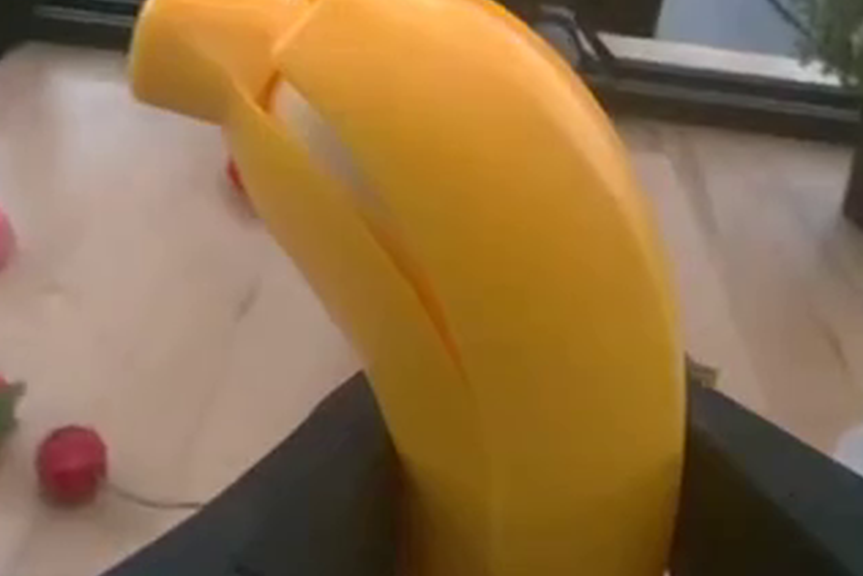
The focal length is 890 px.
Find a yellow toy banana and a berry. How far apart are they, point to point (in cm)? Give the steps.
Yellow toy banana: pixel (430, 156), depth ≈ 7.2 cm
Berry: pixel (72, 449), depth ≈ 30.3 cm
Gap in the image plane ≈ 14.1 cm
Depth gap = 30.3 - 7.2 = 23.1 cm
Total distance = √(gap in the image plane² + depth gap²) = √(14.1² + 23.1²) = 27.1 cm
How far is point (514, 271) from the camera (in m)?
0.073
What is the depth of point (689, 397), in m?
0.096
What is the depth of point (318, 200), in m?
0.075
